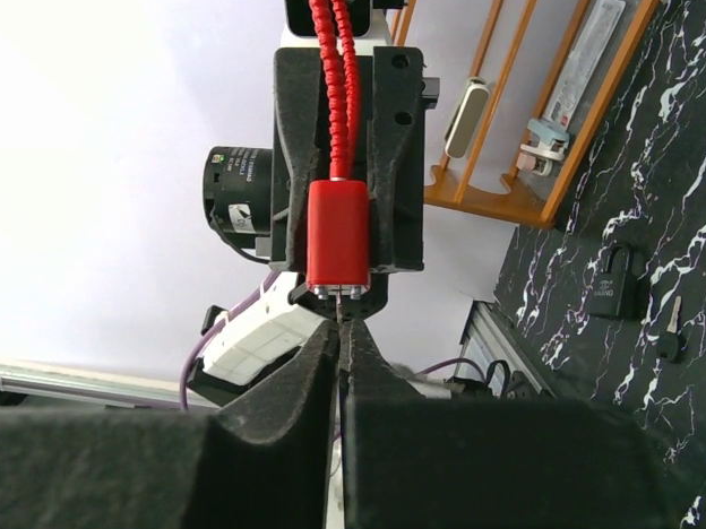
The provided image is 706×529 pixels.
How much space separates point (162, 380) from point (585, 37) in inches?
36.32

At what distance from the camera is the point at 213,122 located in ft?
2.605

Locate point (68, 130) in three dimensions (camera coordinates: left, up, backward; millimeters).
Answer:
(452, 213, -789)

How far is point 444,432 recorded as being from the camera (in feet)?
0.105

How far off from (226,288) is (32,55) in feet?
1.524

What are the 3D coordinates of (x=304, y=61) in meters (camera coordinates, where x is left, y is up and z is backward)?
(0.021, 0.088, -0.214)

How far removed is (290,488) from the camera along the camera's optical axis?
63 mm

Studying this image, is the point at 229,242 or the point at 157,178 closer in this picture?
the point at 229,242

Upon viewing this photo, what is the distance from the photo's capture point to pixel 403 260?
0.198 meters

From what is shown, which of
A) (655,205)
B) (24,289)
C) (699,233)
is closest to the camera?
(699,233)

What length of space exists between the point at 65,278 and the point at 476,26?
31.97 inches

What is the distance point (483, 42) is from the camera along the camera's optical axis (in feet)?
2.257

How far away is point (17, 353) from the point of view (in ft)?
3.018

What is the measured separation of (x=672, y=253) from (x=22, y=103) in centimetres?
91.6

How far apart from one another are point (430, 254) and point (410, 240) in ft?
2.293

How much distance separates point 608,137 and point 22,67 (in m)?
0.852

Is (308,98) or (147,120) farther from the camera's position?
(147,120)

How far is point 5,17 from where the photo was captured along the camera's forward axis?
73.0cm

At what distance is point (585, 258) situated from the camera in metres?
0.621

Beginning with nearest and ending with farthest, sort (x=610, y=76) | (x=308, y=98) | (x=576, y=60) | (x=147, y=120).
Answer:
(x=308, y=98), (x=610, y=76), (x=576, y=60), (x=147, y=120)

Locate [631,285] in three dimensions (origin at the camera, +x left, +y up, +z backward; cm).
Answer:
(-29.6, -2.2, -51.0)

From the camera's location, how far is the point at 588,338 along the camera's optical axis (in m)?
0.583
